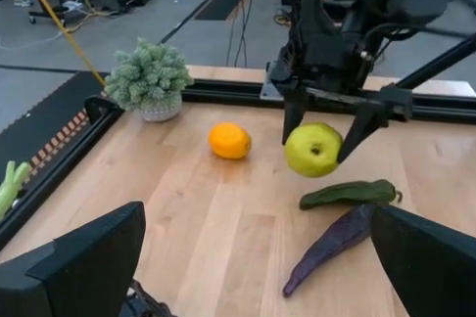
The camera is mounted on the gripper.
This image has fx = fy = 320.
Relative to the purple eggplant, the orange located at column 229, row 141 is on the left in the image.
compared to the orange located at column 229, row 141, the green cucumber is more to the right in this shot.
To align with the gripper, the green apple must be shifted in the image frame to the left.
